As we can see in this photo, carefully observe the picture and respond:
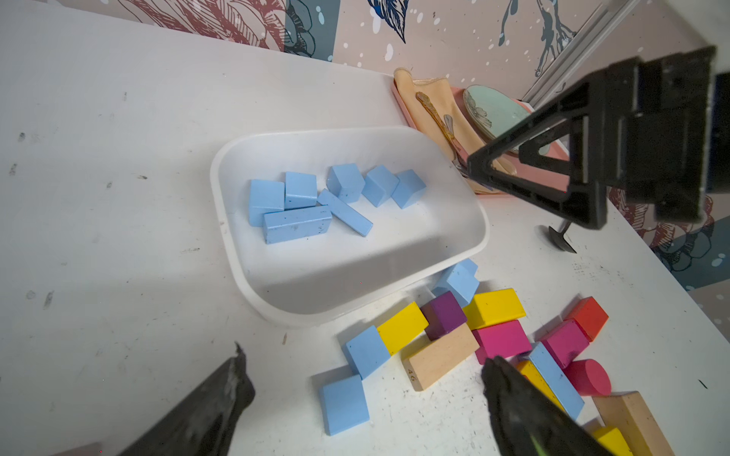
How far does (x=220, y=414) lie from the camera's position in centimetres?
8.0

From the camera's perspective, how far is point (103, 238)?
0.202 metres

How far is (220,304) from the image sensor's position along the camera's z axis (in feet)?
0.674

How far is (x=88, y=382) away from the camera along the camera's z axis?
0.159m

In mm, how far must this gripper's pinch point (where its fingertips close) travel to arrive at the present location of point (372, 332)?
128

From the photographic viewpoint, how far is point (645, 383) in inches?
12.20

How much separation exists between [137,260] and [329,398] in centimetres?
17.9

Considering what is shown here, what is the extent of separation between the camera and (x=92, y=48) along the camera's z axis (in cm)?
29.7

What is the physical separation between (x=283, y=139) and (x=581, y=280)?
43.8 centimetres

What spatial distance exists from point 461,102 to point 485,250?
1.067ft

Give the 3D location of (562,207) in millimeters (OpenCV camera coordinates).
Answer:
(102, -7, 130)

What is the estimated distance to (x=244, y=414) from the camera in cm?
17.5

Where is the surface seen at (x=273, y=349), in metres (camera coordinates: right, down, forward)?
(-0.070, 0.093, 0.201)

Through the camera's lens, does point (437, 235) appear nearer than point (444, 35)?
Yes

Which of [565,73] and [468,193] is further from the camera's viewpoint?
[565,73]

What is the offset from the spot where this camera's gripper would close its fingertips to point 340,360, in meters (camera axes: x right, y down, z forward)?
(-0.019, 0.056, 0.116)

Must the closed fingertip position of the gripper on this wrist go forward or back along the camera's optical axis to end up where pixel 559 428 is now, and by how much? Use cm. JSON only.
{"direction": "back", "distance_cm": 3.3}

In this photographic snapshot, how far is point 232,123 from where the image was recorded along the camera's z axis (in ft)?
1.012

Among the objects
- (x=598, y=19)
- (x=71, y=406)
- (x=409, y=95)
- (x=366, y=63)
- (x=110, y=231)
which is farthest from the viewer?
(x=598, y=19)

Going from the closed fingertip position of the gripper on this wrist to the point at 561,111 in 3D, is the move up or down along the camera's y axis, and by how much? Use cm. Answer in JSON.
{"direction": "up", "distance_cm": 10.0}

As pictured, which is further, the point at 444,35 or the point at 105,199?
the point at 444,35

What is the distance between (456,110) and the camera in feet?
1.582

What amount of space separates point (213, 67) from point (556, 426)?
0.452 meters

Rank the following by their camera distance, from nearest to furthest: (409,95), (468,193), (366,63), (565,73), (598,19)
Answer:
(468,193) < (409,95) < (366,63) < (598,19) < (565,73)

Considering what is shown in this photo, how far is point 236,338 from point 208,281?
1.98 inches

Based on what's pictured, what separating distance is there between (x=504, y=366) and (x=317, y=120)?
0.350 metres

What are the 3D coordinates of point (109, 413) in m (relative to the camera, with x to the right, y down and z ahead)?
(-0.154, 0.109, 0.156)
